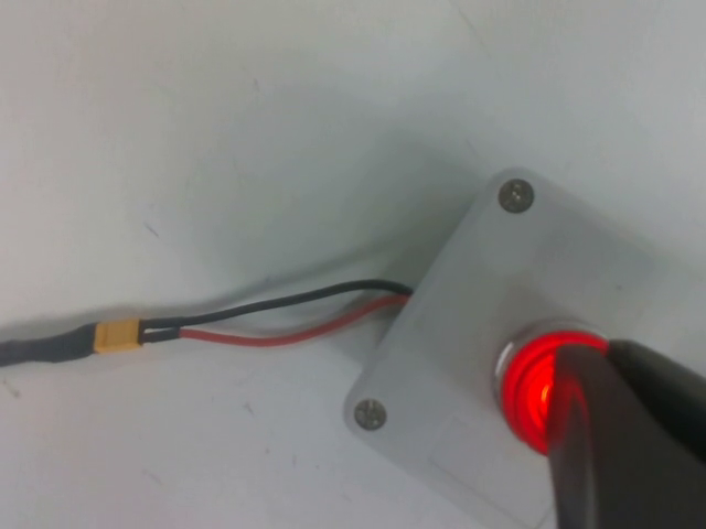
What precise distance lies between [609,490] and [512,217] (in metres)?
0.105

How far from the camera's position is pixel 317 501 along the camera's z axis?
9.00 inches

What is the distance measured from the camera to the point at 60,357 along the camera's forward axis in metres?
0.236

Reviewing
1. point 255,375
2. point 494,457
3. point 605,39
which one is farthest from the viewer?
point 255,375

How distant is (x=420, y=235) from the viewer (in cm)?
21.9

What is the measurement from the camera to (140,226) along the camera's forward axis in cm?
23.6

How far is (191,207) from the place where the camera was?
0.764 feet

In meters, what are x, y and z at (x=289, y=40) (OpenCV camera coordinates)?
(-0.018, -0.078, 0.225)

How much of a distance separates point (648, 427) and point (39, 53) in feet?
0.789

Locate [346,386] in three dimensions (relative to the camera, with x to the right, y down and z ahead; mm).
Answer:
(1, 39, 225)

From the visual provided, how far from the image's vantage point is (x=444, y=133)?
217mm

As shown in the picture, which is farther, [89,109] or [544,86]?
[89,109]

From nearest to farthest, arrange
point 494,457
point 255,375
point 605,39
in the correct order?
1. point 494,457
2. point 605,39
3. point 255,375

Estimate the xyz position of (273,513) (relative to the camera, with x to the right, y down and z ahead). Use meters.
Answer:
(-0.025, 0.083, 0.231)

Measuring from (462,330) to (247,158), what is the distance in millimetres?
111

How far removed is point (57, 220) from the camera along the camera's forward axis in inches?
9.51

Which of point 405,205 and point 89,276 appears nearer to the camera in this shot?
point 405,205

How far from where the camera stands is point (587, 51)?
0.209 m

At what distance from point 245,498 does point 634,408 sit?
0.592 ft

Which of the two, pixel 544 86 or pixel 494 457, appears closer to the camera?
pixel 494 457

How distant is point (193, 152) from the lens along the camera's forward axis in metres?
0.232

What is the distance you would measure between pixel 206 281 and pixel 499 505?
0.126 meters

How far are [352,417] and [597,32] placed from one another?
0.467 feet
